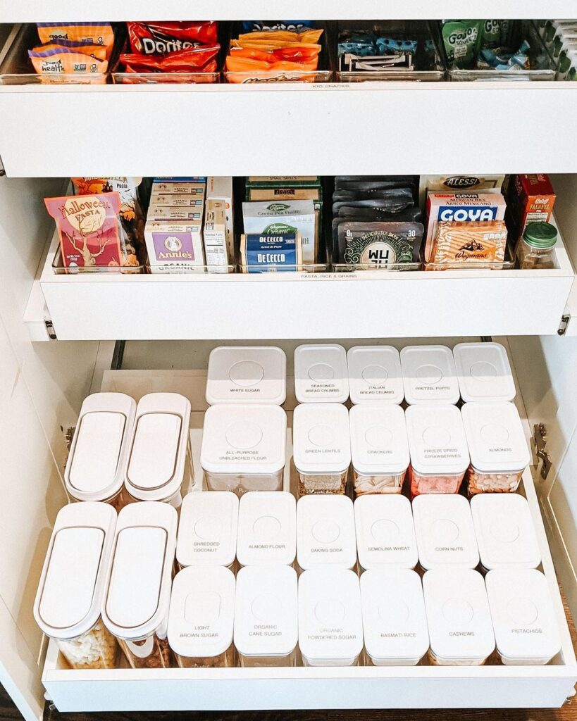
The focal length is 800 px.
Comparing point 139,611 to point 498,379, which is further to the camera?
point 498,379

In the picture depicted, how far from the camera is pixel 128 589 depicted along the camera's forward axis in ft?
4.53

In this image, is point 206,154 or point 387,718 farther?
point 387,718

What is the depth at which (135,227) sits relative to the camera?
1.46 metres

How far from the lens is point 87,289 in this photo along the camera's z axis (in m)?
1.40

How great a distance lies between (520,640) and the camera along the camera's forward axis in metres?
1.38

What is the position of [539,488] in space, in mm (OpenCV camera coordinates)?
(558, 285, 1774)

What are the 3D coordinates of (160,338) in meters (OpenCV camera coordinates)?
(-0.24, -0.04, 1.48)

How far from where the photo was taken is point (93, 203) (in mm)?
1380

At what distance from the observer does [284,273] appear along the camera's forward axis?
1.40 m

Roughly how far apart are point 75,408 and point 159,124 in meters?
0.77

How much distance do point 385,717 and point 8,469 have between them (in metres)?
0.86

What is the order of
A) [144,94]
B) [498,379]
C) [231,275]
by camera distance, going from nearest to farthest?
[144,94]
[231,275]
[498,379]

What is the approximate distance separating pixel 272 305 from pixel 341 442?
0.32 m

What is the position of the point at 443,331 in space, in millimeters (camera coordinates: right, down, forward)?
(288, -53, 1480)

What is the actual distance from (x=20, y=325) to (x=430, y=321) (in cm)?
74

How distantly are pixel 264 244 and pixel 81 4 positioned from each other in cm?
48

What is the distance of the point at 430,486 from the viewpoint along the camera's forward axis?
62.1 inches

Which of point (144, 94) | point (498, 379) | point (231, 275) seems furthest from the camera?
point (498, 379)

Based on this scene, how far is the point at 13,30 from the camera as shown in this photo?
127 cm

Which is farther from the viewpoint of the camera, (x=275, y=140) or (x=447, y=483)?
(x=447, y=483)

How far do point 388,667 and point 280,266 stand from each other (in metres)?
0.72

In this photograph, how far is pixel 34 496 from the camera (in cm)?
150
